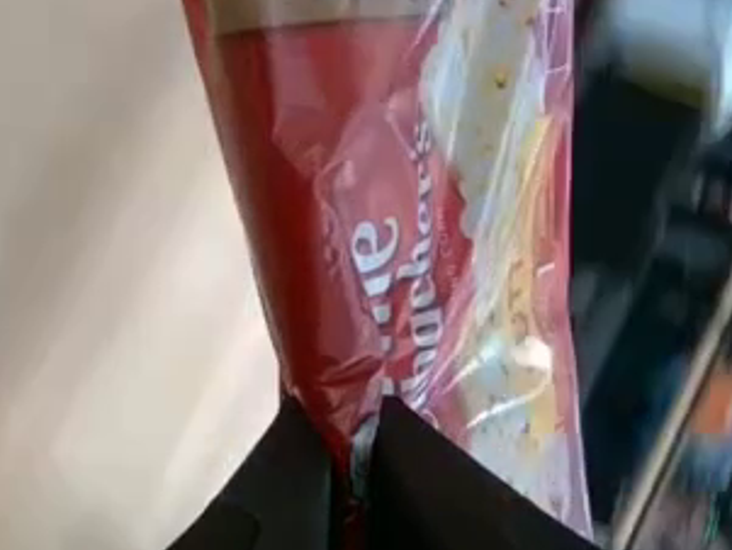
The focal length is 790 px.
The distance separating the surface at <232, 298> and the surface at <137, 434> is roughly 61 mm.
From where the picture was taken, the surface at <232, 298> is about 294 mm away.
The distance separating the surface at <13, 132> and the surface at <380, 6> is roughly 136 mm.
The extra depth of the surface at <643, 470> over the surface at <13, 132> is 2321 mm.
